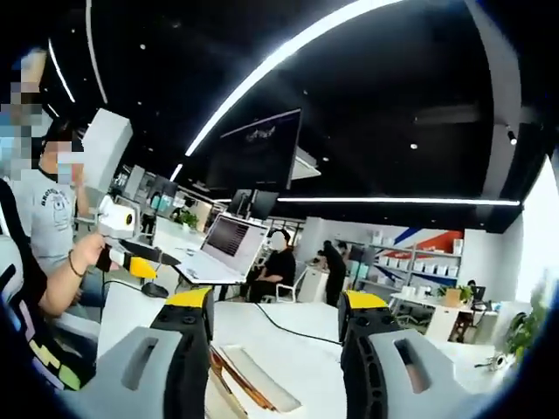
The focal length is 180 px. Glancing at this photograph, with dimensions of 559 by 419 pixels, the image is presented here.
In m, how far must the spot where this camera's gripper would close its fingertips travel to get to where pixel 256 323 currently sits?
0.56

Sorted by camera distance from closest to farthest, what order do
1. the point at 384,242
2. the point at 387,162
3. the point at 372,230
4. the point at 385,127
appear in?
the point at 385,127
the point at 387,162
the point at 384,242
the point at 372,230

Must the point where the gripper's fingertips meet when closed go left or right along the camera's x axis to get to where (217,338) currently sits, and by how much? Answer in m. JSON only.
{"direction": "left", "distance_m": 0.170}

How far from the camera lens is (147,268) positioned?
22.7 cm

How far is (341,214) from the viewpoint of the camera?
5.71m

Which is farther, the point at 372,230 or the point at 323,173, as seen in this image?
the point at 372,230

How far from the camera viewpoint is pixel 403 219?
455.3 centimetres

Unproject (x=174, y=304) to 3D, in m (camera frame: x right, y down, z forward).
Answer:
(-0.055, 0.051, 0.078)

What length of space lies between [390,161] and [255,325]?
328.5 cm

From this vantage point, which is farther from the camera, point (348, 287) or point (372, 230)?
point (372, 230)

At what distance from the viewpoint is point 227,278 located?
2.079 ft

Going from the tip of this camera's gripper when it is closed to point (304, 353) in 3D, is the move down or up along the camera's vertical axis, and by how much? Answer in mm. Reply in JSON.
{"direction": "down", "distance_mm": 372}

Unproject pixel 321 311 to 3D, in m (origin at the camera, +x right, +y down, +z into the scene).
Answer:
(0.249, 0.571, 0.894)

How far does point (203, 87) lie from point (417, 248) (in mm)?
6018

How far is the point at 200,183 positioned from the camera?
4983 mm

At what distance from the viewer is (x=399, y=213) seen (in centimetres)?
443.1

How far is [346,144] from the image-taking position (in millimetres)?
2841

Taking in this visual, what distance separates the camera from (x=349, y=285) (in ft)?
12.00

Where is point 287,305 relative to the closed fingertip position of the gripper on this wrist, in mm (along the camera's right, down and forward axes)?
(44, 455, 755)

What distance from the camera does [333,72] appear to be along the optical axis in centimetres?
164.9

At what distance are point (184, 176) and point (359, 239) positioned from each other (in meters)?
5.68

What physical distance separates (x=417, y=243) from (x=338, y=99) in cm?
428.7

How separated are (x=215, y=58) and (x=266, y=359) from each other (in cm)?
282.1

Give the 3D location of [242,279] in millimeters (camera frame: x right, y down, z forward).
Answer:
(-136, 276, 672)

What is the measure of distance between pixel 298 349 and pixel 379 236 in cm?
520.9

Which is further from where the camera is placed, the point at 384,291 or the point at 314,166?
the point at 384,291

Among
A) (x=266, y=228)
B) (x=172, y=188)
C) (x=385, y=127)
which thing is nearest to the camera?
(x=266, y=228)
